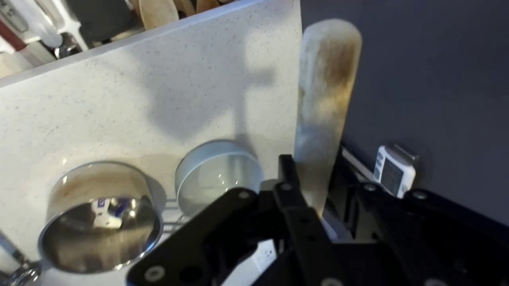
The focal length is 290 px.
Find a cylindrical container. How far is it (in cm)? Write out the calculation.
Position in the image: (103, 229)
Endpoints: (75, 168), (113, 269)
Size in pixels = √((113 - 75)² + (269 - 168)²) = 108 px
Real size ≈ 17.5 cm
Distance = focal length × real size / size in pixels = 290 × 17.5 / 108 = 47.0 cm
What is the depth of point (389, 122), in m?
0.396
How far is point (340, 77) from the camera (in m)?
0.121
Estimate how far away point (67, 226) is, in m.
0.485
